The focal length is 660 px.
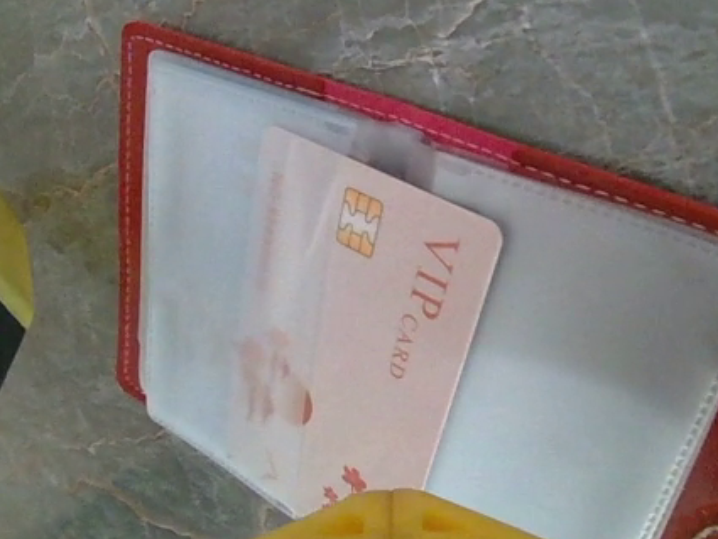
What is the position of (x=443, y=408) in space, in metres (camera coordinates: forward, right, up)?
(0.133, 0.017, -0.028)

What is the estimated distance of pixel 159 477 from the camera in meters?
0.21

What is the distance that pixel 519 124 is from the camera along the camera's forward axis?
0.365 ft

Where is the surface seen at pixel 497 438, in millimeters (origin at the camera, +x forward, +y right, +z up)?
(128, 27, -33)

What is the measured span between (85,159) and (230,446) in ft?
0.29

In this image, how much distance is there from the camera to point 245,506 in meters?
0.19

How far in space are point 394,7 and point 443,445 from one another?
0.09 metres

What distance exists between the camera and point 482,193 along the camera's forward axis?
0.12 m

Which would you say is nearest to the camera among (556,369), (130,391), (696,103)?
(696,103)

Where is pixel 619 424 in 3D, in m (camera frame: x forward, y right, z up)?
(0.113, 0.046, -0.027)

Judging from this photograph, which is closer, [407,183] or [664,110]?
[664,110]

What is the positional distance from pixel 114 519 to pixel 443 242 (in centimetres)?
18.0

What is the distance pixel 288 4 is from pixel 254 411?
0.317ft

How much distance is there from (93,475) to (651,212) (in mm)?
213

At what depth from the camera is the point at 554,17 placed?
0.10 m

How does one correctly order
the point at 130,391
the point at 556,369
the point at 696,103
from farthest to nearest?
the point at 130,391
the point at 556,369
the point at 696,103

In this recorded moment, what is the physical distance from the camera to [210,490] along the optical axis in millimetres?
197

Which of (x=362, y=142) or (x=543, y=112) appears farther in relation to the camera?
(x=362, y=142)

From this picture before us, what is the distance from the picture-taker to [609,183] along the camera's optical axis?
104 millimetres

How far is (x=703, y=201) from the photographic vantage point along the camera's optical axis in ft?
0.32

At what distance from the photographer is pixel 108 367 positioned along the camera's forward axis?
0.21 meters

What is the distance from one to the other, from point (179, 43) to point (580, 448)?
0.404 feet

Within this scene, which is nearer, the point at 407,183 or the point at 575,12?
the point at 575,12
